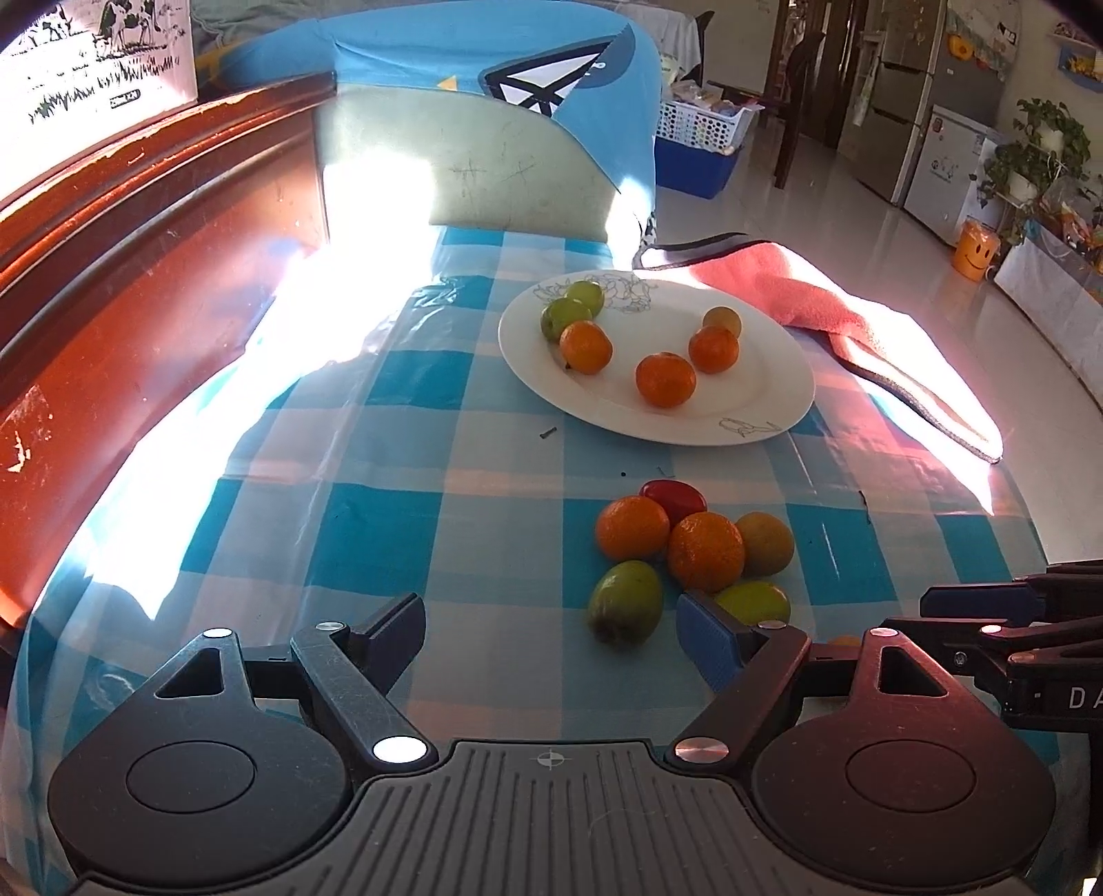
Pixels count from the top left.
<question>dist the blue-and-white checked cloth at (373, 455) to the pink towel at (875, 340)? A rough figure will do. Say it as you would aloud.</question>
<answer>Three hundred fifty-one millimetres</answer>
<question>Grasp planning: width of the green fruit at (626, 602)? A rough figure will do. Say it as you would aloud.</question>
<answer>Twenty-eight millimetres</answer>
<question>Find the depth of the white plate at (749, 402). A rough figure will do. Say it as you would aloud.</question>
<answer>Two hundred eighty-seven millimetres</answer>
